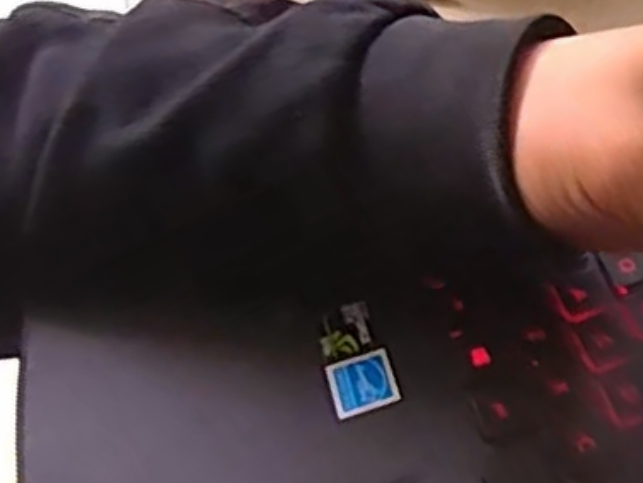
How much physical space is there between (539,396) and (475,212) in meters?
0.06

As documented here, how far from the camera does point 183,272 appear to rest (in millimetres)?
313

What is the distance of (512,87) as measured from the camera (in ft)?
0.81

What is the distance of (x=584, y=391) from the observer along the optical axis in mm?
288

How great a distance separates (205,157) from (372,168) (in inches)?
1.89

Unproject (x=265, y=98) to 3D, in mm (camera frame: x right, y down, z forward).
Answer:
(-15, -41, 288)

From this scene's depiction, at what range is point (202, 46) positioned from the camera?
0.31 meters

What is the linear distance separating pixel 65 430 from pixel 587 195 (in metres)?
0.16

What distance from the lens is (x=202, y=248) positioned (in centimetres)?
30.8

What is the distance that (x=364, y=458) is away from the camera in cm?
28.7

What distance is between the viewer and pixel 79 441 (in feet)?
0.99

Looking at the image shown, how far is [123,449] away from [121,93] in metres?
0.10

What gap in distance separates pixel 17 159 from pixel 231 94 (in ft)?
0.23

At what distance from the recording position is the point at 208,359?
30.9 centimetres

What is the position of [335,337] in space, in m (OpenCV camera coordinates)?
(0.006, 0.029, 0.310)

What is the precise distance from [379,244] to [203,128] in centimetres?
6.1

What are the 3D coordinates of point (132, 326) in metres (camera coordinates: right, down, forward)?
(-0.052, 0.024, 0.320)

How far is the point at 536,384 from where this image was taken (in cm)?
29.1
